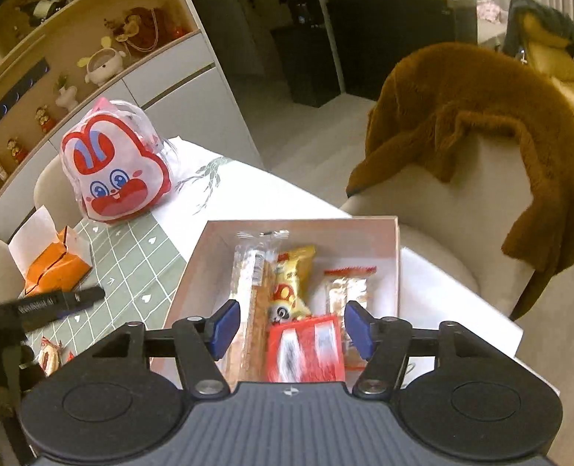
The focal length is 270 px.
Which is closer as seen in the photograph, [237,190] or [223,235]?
[223,235]

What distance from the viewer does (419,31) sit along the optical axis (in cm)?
119.7

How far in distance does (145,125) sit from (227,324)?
42.3 centimetres

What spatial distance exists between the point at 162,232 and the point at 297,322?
0.29 m

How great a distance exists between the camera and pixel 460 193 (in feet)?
1.60

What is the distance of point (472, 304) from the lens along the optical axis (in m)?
0.22

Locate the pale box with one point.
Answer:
(396,246)

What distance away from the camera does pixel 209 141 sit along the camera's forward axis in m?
1.36

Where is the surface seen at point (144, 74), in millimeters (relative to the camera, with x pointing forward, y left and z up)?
(983, 646, 724)

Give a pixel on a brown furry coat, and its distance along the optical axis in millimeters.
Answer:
[473, 112], 364 millimeters

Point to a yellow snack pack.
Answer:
(293, 275)

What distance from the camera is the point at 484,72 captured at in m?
0.33

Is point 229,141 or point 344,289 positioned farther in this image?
point 229,141

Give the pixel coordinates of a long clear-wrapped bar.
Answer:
[250,272]

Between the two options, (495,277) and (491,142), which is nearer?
(491,142)

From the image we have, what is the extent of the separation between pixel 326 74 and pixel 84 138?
6.839 feet

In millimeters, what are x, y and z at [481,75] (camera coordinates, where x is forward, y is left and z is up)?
(335, -341, 283)

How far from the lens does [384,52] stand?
151.5cm

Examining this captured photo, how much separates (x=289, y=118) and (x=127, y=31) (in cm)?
138.1

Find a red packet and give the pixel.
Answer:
[306, 351]

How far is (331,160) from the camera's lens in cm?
160.7

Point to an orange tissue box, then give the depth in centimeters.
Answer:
(56, 268), 37.4 centimeters

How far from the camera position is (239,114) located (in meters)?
1.39
